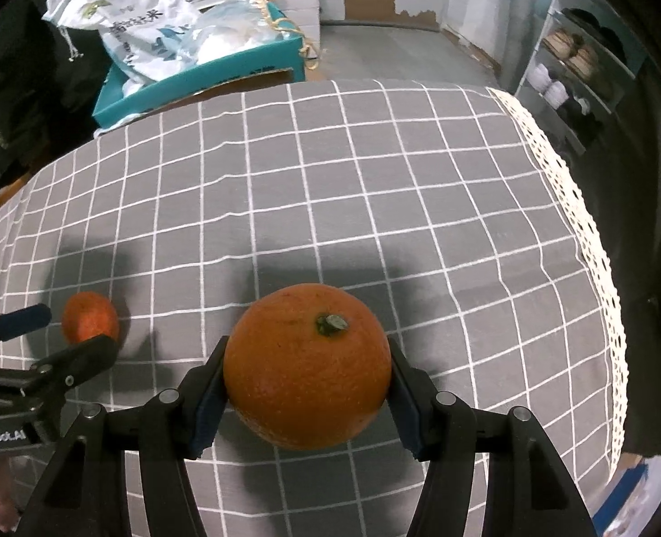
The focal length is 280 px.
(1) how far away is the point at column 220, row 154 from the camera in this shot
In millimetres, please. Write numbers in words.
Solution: One hundred ninety-nine millimetres
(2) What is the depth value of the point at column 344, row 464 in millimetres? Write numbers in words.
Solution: One hundred twenty-eight millimetres
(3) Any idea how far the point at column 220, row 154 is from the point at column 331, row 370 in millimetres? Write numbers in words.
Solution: One hundred ninety-five millimetres
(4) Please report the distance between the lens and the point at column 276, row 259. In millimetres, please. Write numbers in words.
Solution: One hundred seventy-eight millimetres
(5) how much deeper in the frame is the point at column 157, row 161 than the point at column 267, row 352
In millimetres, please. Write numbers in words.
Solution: One hundred twenty-four millimetres
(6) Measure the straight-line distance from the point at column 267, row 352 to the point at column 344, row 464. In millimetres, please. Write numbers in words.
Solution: One hundred six millimetres
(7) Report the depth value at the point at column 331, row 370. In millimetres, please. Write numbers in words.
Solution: Seventy-two millimetres
